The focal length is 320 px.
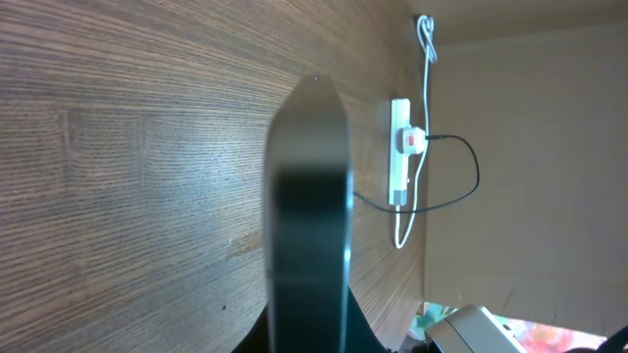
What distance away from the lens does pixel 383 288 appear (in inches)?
23.53

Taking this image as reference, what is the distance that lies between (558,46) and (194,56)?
0.920 meters

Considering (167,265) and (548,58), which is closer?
(167,265)

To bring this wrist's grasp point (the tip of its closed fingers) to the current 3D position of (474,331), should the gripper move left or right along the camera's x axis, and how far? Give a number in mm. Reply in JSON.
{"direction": "right", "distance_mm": 60}

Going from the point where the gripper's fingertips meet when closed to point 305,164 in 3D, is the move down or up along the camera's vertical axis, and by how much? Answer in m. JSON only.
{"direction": "up", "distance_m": 0.036}

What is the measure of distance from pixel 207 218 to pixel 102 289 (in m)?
0.075

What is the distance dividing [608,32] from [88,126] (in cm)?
103.0

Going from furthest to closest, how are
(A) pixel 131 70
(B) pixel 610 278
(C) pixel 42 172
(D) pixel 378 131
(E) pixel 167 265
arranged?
(B) pixel 610 278
(D) pixel 378 131
(E) pixel 167 265
(A) pixel 131 70
(C) pixel 42 172

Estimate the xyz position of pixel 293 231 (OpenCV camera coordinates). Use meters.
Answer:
(-0.003, 0.009, 0.051)

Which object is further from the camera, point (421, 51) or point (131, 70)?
point (421, 51)

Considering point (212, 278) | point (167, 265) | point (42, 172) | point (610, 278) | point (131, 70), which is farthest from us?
point (610, 278)

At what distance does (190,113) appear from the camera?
208 mm

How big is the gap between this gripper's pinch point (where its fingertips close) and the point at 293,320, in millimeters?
41

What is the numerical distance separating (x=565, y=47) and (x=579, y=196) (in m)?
0.366

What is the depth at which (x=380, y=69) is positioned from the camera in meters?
0.526

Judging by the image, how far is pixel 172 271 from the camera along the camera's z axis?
199mm

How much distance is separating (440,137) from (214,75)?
808 millimetres

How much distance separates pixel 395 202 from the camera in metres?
0.604

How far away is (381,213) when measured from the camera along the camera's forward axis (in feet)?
1.854

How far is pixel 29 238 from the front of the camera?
138mm

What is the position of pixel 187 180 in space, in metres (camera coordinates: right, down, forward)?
(-0.083, 0.002, 0.208)

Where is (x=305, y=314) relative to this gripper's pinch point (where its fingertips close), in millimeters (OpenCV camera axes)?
(-1, -10, -40)

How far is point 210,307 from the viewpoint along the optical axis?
22.8cm

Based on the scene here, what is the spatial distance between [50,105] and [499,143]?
3.060 feet

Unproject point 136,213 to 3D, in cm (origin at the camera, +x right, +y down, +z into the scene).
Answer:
(-10.0, 2.0, 17.8)

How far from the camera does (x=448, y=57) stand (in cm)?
88.9

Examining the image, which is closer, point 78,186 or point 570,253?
point 78,186
